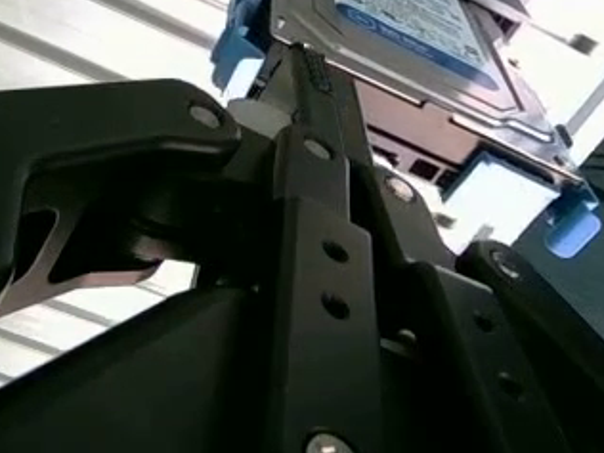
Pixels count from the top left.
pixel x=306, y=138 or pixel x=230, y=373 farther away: pixel x=306, y=138
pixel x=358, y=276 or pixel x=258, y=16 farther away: pixel x=258, y=16
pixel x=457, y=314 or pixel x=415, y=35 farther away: pixel x=415, y=35
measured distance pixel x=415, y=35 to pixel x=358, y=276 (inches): 6.3
